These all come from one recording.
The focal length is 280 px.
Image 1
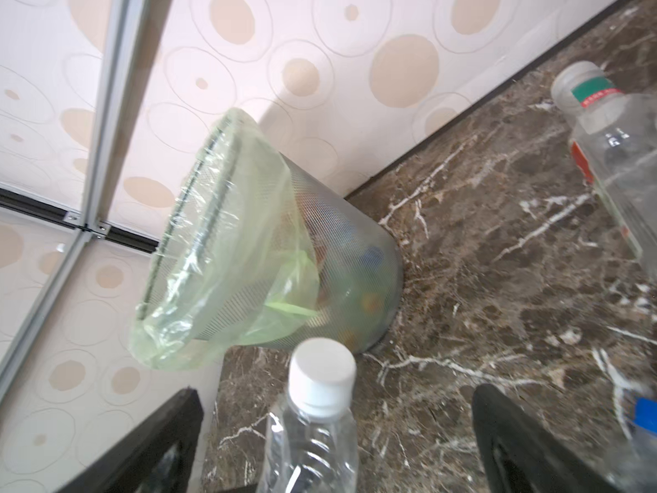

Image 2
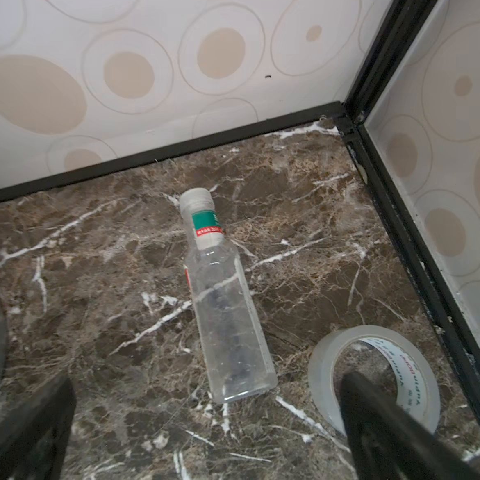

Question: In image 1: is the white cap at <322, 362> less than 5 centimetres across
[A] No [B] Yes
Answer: B

